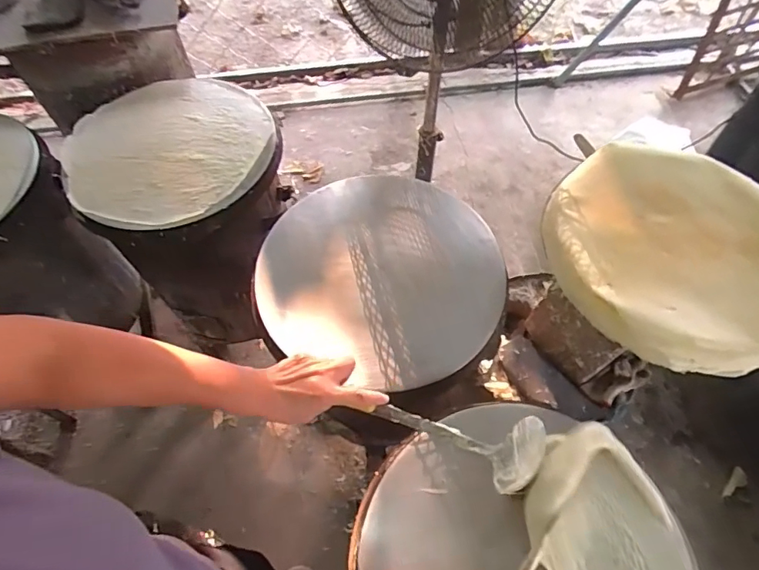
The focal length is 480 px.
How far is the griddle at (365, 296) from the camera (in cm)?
77.3
